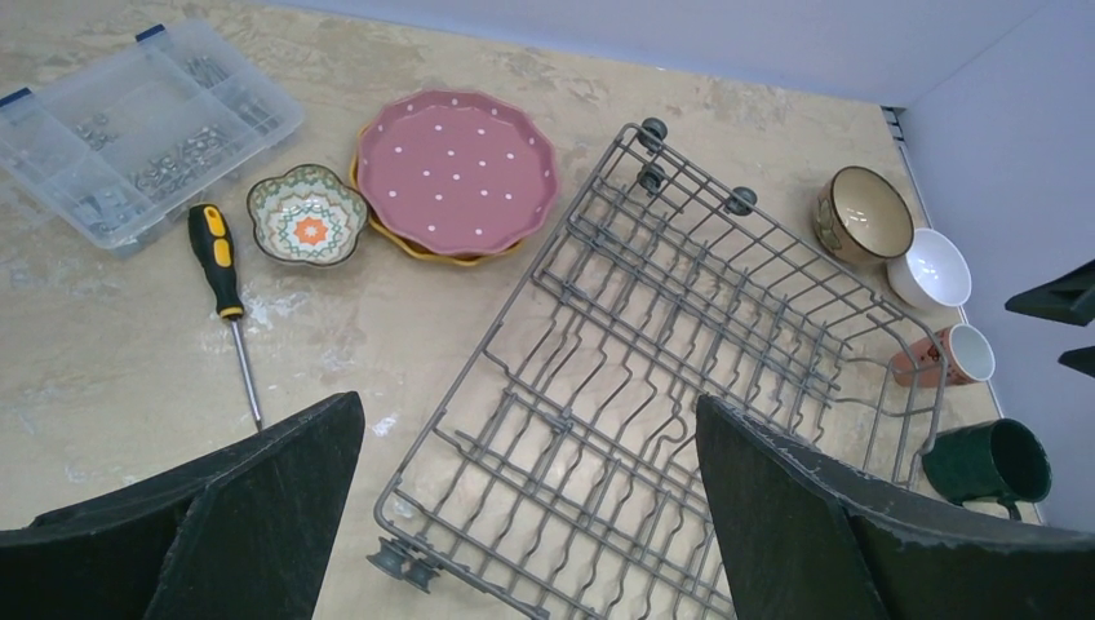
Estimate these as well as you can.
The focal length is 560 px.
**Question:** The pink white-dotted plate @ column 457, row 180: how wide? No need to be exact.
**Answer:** 19 cm

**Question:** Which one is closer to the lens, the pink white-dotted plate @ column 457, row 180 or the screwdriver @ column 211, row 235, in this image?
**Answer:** The screwdriver

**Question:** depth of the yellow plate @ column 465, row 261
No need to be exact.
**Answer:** 54 cm

